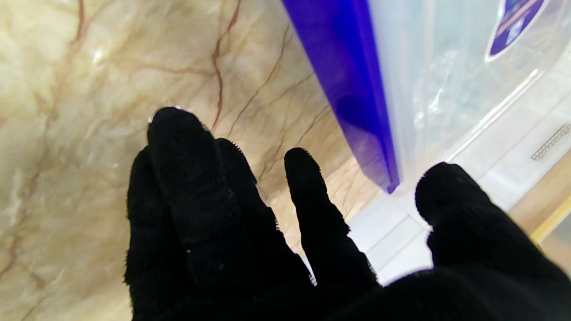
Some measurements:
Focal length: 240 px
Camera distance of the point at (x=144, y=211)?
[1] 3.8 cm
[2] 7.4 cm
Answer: 2
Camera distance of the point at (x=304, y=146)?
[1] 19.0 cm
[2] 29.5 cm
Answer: 1
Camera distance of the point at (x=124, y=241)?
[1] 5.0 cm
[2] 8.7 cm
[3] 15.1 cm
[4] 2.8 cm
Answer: 3
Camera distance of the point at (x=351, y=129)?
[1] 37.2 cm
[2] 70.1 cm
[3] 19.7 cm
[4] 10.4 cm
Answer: 3
